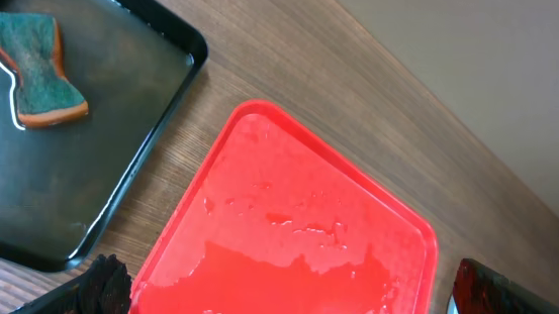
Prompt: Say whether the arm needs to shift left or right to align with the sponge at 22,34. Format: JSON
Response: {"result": "left"}

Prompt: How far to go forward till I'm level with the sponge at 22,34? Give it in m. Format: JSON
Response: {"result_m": 0.220}

